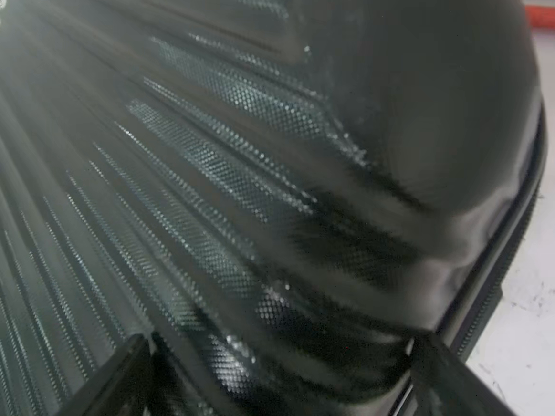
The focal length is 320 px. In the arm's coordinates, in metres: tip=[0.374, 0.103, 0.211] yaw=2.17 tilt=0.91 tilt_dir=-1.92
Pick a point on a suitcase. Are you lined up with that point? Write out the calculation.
Suitcase: pixel (254, 163)
Where the gripper would land if lowered straight down: (278, 352)
Error right in the image ≈ 0.012 m, after correcting for the viewing angle (in raw pixels, the point is left of the landing spot)
Error up in the image ≈ 0.046 m
Image right, in the arm's axes = (cos(yaw), sin(yaw)) = (cos(2.17), sin(2.17)) = (-0.564, 0.826)
Image up, in the arm's axes = (-sin(yaw), cos(yaw)) = (-0.826, -0.564)
Move = error right × image right + error up × image up = 0.012 × (-0.564, 0.826) + 0.046 × (-0.826, -0.564) = (-0.045, -0.016) m
Target = tip + move = (0.374, 0.103) + (-0.045, -0.016) = (0.329, 0.087) m
Distance to move = √((-0.045)² + (-0.016)²) = 0.048 m
Lined up (within 0.02 m)? 0.048 ≥ 0.02, so no
